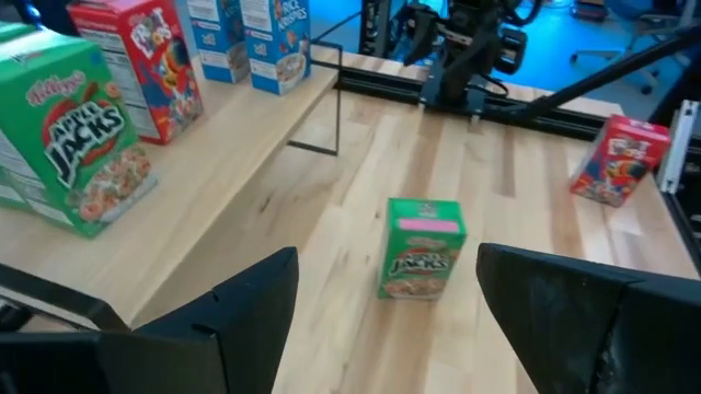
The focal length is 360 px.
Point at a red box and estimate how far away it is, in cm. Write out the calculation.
Position in the image: (631, 143)
Edge pixels: (596, 200), (644, 123)
Size in the image = √((644 − 596)² + (200 − 123)²) = 91 px
True size ≈ 12.6 cm
Depth = focal length × true size / size in the image = 360 × 12.6 / 91 = 49.8 cm
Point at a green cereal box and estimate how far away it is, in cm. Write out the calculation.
Position in the image: (424, 230)
Edge pixels: (386, 247), (459, 252)
Size in the image = √((459 − 386)² + (252 − 247)²) = 73 px
True size ≈ 7.1 cm
Depth = focal length × true size / size in the image = 360 × 7.1 / 73 = 35.0 cm
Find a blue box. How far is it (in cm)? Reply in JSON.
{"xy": [222, 66], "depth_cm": 42.5}
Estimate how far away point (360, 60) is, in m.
0.864
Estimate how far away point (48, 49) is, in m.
0.211
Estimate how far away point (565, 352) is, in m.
0.068
